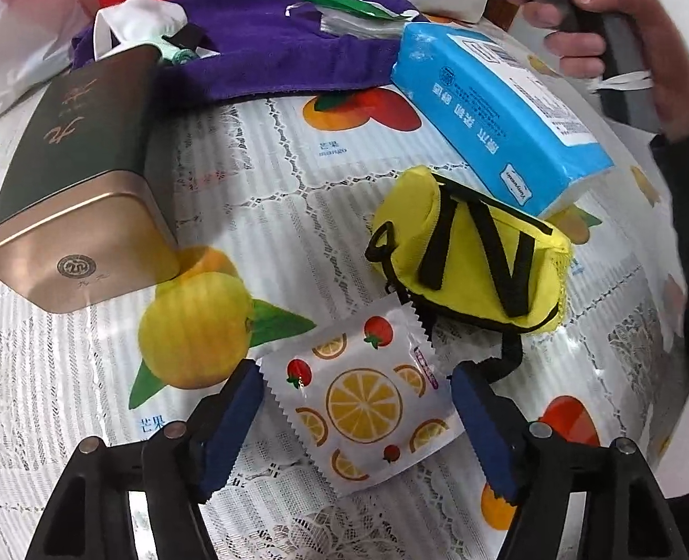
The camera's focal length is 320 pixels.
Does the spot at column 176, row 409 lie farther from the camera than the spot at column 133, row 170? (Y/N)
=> Y
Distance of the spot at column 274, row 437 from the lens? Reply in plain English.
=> The estimated depth of the spot at column 274, row 437 from the camera is 11.1cm.
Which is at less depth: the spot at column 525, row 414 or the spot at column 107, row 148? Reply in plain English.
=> Between the spot at column 525, row 414 and the spot at column 107, row 148, the one more in the foreground is the spot at column 107, row 148.
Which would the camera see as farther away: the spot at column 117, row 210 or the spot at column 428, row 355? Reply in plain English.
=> In terms of distance to the camera, between the spot at column 117, row 210 and the spot at column 428, row 355 the larger belongs to the spot at column 428, row 355.
